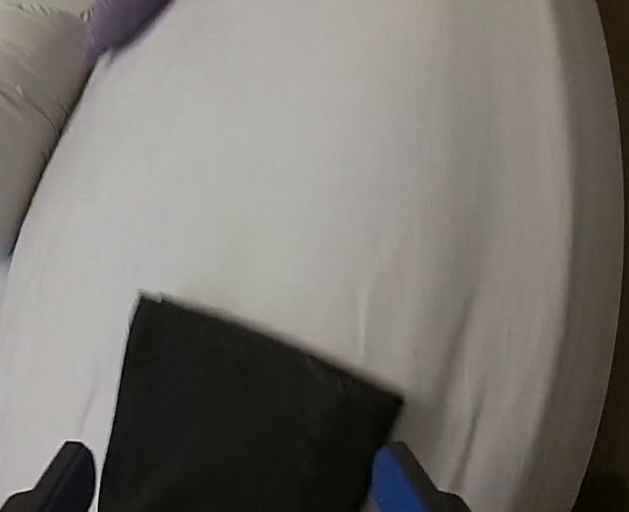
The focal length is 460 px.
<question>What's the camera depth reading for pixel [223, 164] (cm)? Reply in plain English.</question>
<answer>About 36 cm.</answer>
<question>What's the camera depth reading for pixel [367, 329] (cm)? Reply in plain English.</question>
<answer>About 22 cm.</answer>
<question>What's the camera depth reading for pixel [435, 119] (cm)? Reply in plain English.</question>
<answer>About 23 cm.</answer>
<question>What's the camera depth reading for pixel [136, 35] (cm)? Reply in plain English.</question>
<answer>About 72 cm.</answer>
